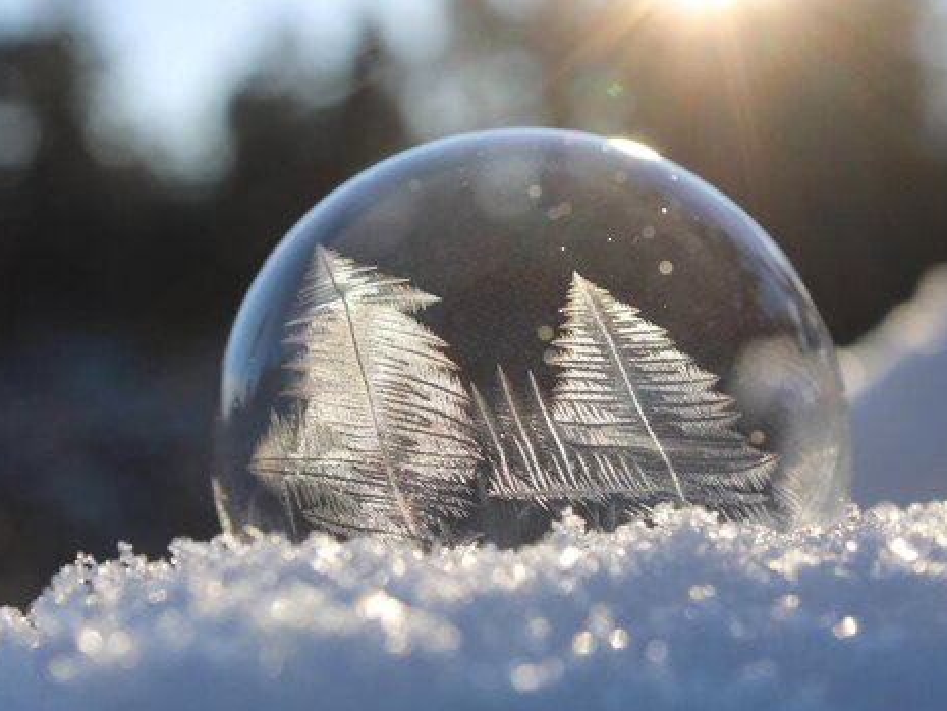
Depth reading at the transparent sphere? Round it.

25 centimeters, roughly.

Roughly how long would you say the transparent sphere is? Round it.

around 6 centimeters

